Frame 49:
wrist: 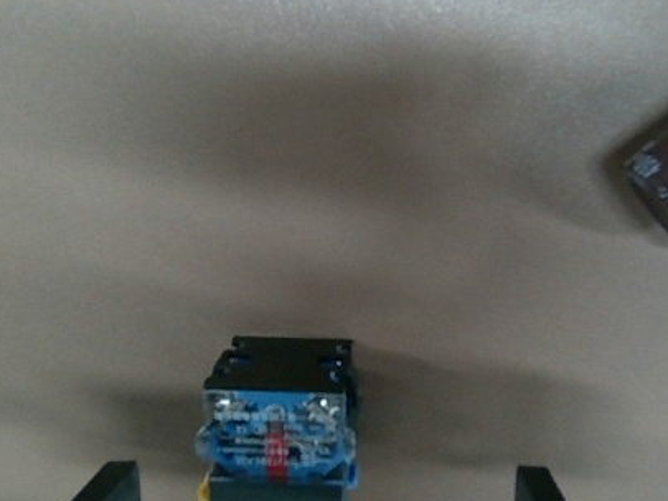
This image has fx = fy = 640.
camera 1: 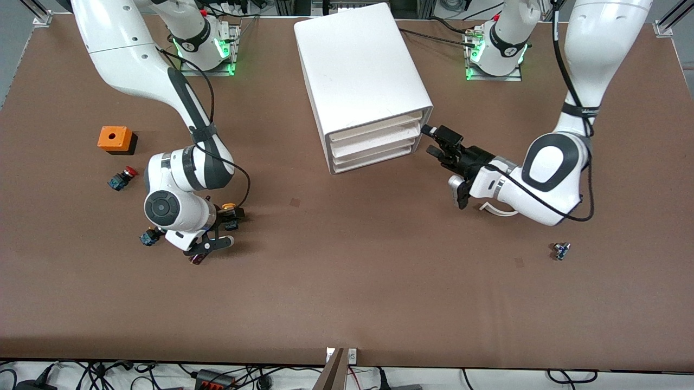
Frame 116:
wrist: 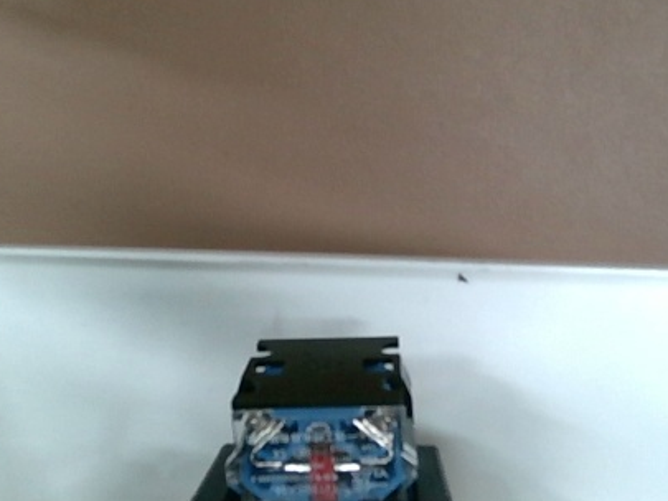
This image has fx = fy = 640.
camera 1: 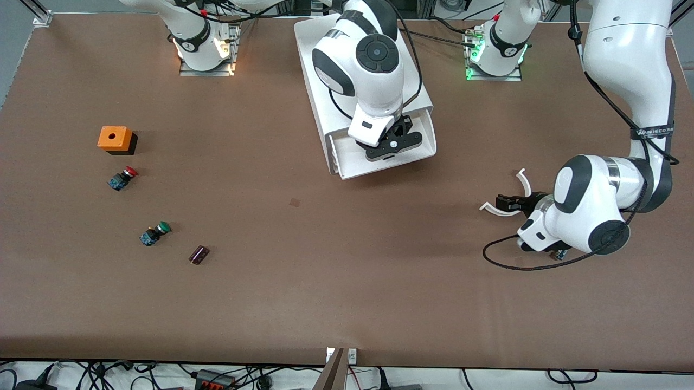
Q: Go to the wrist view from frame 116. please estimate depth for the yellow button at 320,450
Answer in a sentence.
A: The photo places the yellow button at 320,450 at a depth of 5.0 in.
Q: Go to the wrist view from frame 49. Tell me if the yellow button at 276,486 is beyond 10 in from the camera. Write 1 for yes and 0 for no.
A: 0
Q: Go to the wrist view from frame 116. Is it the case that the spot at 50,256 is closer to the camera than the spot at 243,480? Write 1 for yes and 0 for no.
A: 0
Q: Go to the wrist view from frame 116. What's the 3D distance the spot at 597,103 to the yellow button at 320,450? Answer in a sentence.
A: Between the spot at 597,103 and the yellow button at 320,450, the distance is 11.5 in.
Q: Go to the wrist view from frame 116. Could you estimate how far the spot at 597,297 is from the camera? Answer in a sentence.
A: Measured from the camera, the spot at 597,297 is 6.6 in away.
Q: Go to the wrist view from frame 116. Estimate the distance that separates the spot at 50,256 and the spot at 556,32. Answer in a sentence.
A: The spot at 50,256 and the spot at 556,32 are 11.3 in apart.
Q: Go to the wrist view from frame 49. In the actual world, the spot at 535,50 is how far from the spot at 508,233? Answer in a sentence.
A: The spot at 535,50 and the spot at 508,233 are 1.7 in apart.
